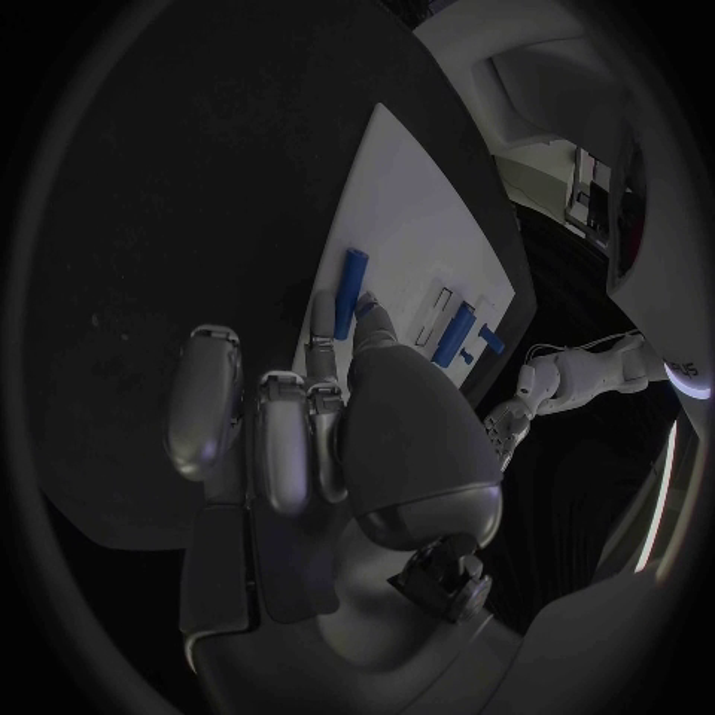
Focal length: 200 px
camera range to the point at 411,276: 171 millimetres
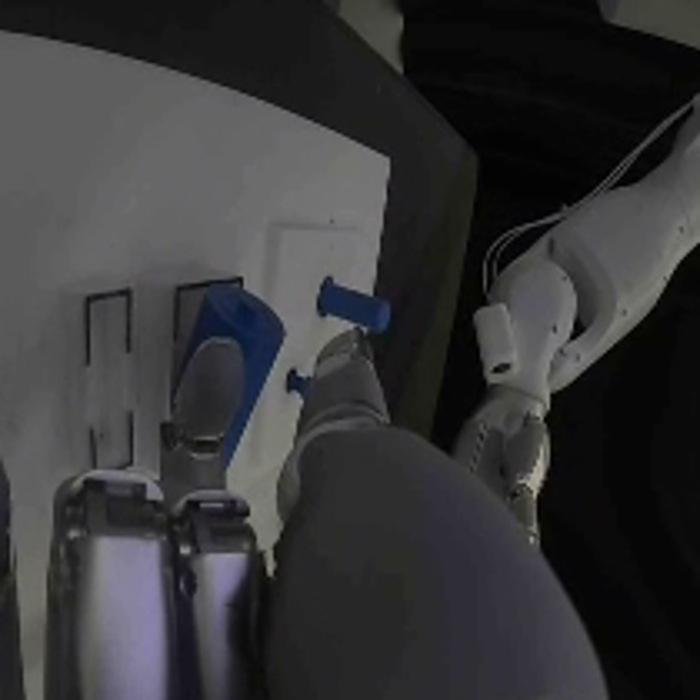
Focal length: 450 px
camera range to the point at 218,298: 171 millimetres
